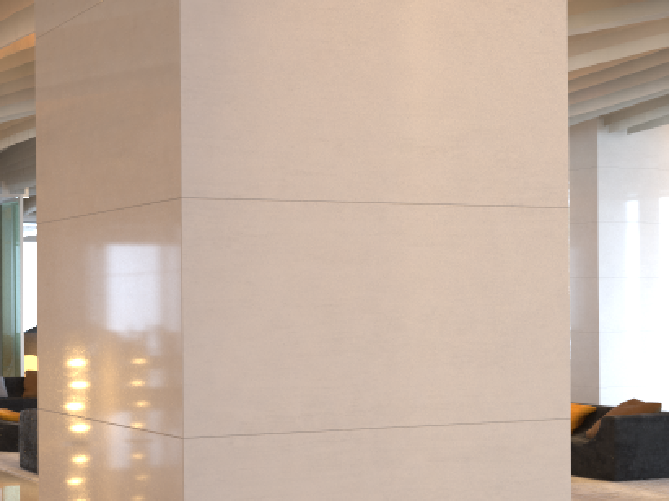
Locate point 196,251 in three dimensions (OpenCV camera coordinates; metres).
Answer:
(-0.36, 0.00, 3.75)

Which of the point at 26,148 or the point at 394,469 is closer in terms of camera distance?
the point at 394,469

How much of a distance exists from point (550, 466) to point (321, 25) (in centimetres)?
145

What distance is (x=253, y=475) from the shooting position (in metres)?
3.81

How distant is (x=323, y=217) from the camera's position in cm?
394

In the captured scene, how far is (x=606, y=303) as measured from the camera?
1663 cm

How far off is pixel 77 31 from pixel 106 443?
1282mm

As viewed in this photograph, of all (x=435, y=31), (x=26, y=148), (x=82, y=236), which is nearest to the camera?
(x=435, y=31)

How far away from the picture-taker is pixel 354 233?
399 centimetres

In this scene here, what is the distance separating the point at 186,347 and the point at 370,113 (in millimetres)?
847

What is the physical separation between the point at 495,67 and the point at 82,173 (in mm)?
1285

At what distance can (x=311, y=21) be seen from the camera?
3.95 meters

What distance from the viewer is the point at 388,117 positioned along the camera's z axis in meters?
4.05

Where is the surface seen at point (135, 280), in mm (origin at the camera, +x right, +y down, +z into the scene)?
(-557, 84, 4016)

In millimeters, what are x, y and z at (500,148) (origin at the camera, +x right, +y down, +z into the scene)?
(476, -292, 4233)

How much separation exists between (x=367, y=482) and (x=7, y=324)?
2070cm

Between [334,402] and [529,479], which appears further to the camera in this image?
[529,479]

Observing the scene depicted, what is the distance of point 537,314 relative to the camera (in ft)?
14.0

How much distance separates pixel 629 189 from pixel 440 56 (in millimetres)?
13063

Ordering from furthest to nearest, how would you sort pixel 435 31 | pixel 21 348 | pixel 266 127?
pixel 21 348 > pixel 435 31 > pixel 266 127

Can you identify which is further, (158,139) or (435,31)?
(435,31)

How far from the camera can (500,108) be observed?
167 inches

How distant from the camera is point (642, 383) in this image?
16.8 metres
